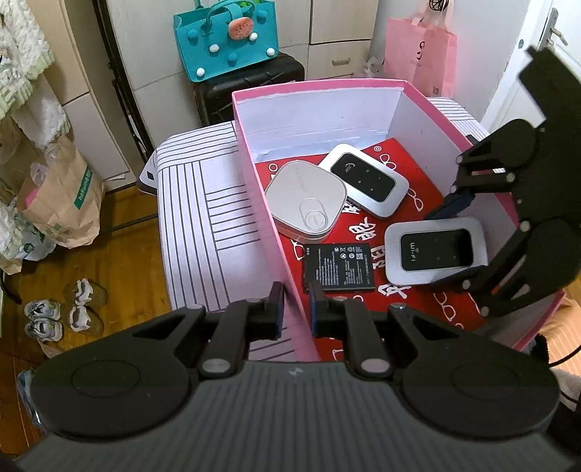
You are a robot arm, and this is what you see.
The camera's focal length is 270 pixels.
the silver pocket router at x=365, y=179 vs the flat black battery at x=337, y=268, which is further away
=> silver pocket router
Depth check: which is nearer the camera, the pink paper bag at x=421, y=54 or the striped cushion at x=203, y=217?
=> striped cushion
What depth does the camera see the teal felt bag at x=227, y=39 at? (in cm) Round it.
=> 64
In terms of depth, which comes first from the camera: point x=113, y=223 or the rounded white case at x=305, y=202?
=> rounded white case at x=305, y=202
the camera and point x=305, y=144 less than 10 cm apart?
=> No
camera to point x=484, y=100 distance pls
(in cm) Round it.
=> 68
